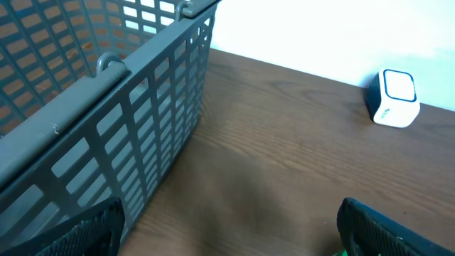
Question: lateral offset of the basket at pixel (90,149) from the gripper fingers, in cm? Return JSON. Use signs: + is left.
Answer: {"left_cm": 9.1}

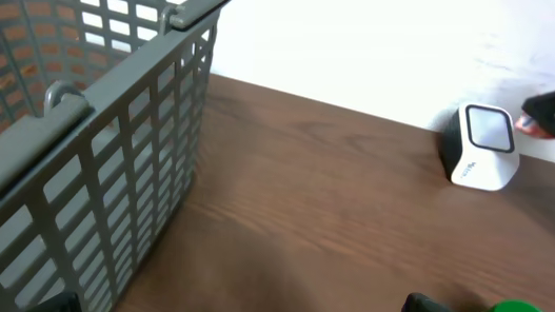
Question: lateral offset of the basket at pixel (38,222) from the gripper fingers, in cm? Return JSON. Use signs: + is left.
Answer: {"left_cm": 9.3}

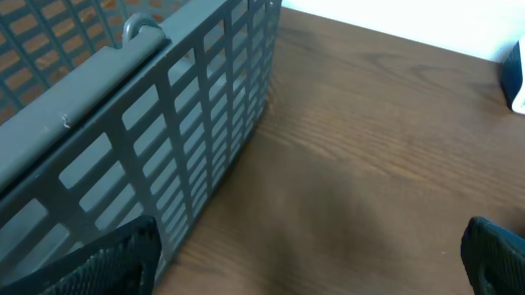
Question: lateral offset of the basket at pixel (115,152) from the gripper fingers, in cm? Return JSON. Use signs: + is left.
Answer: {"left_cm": 9.3}

